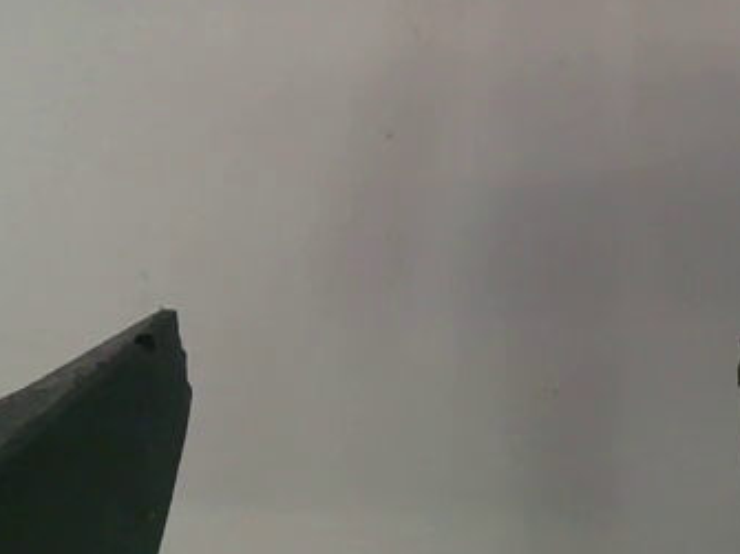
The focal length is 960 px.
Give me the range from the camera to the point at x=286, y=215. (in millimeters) Approx. 247 mm
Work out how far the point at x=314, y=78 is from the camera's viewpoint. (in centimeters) Approx. 26 cm
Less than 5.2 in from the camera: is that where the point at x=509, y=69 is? No
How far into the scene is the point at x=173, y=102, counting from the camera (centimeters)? Approx. 27 cm
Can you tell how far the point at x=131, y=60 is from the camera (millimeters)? Approx. 276 mm
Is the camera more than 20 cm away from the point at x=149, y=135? Yes
